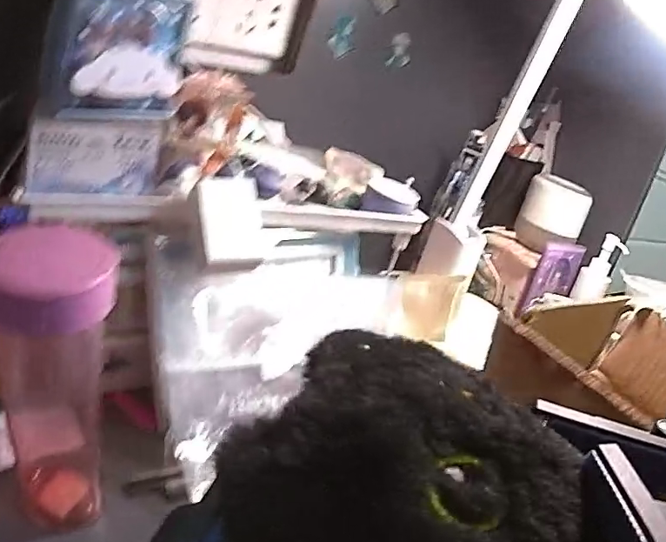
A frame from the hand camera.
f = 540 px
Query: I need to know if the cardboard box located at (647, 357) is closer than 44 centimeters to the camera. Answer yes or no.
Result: yes
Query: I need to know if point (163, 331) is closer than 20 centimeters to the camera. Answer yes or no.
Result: no
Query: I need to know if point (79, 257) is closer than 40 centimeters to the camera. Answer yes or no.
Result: yes
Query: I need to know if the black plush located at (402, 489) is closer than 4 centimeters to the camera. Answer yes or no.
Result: no
